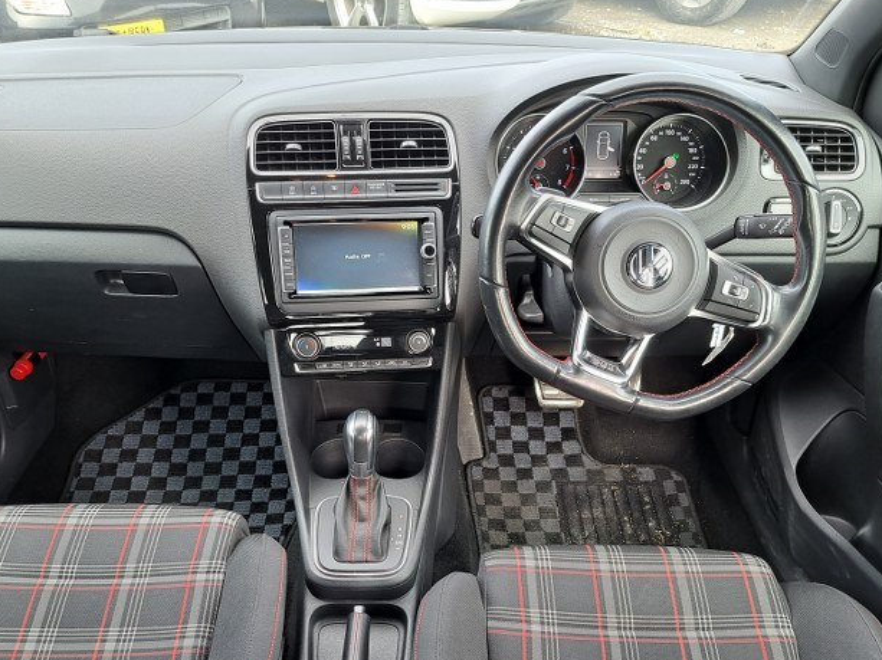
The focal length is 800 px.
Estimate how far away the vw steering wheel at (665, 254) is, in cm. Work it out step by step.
Edge pixels: (479, 245), (827, 245)
Physical size ≈ 38.3 cm
Size in the image = 827 - 479 = 348 px
Depth = focal length * physical size / size in the image = 800 * 38.3 / 348 = 88.0 cm
